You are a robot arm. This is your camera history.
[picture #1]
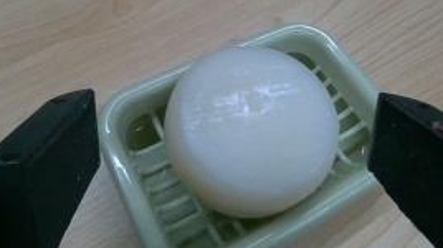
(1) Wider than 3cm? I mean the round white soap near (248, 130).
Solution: yes
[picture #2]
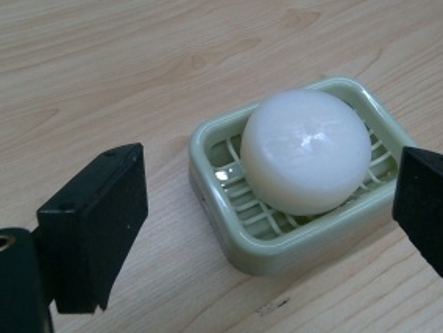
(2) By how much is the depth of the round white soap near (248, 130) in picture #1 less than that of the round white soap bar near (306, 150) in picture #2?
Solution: 3.7cm
